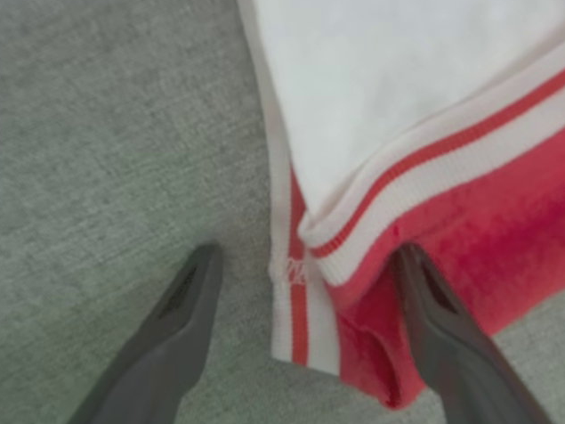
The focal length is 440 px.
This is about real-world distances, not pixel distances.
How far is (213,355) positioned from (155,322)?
25 mm

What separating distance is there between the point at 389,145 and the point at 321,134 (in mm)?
15

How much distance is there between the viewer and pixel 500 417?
6.1cm

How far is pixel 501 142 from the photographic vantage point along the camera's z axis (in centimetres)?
9.4

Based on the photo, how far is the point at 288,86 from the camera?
85mm

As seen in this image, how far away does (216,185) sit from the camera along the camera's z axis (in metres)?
0.09

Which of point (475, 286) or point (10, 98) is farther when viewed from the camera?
point (475, 286)

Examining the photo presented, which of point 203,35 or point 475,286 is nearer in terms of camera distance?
point 203,35

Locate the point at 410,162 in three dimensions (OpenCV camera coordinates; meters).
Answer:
(0.028, -0.011, 0.093)

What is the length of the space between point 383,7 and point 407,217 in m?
0.04

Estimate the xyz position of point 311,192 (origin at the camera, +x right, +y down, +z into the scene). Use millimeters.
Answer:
(6, -4, 90)

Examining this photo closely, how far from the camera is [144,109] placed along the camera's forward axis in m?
0.08

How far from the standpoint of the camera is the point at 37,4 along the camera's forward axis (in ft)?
0.25

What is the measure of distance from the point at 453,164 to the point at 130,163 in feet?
0.22

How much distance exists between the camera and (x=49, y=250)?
0.09 m

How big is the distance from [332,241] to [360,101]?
3.0 cm

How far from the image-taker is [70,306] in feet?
0.30

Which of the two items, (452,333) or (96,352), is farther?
(96,352)

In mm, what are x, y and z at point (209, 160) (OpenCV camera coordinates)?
(-14, -10, 87)

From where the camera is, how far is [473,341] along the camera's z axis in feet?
0.23

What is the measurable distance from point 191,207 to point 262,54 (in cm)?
3.3
